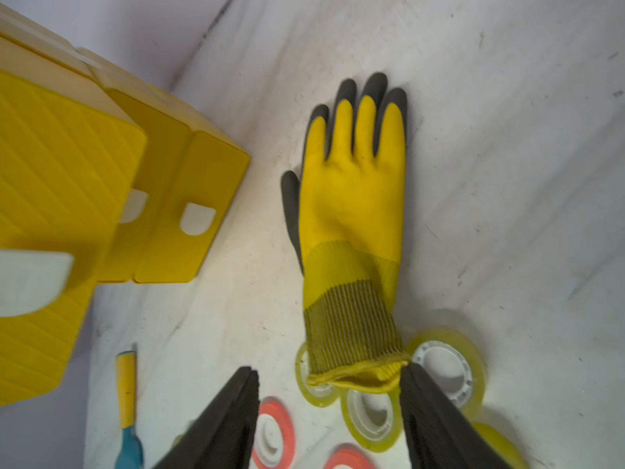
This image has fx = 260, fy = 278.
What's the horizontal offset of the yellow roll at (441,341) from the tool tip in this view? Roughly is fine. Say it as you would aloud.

Right: three inches

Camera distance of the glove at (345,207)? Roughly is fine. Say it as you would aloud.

Eight inches

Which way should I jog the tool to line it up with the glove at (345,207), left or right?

Right

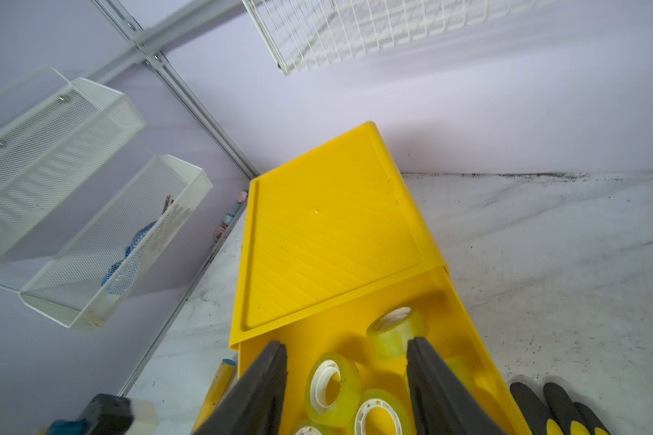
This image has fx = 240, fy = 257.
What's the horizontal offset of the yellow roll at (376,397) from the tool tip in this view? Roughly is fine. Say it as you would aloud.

Right: one inch

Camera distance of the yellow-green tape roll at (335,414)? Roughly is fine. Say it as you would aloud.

Seven inches

